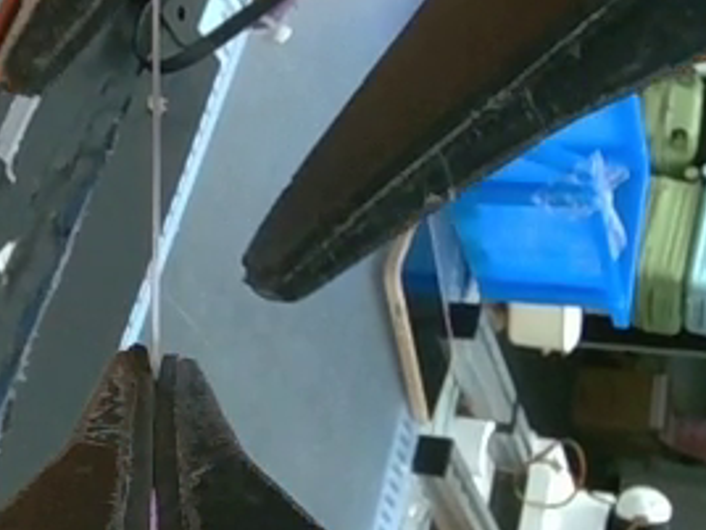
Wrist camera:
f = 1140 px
Give the depth of point (662, 38) relative to the camera. Report lengths in inches.
Answer:
5
What's the depth of point (175, 283) in this frame, in inches?
Answer:
19
What's nearer the camera in this picture, point (683, 391) or point (93, 1)?
Answer:
point (93, 1)
I'd like to know which is nearer the camera: point (478, 141) or point (704, 325).
Answer:
point (478, 141)
What distance is point (528, 80) from the camera at, in inches?
Answer:
5
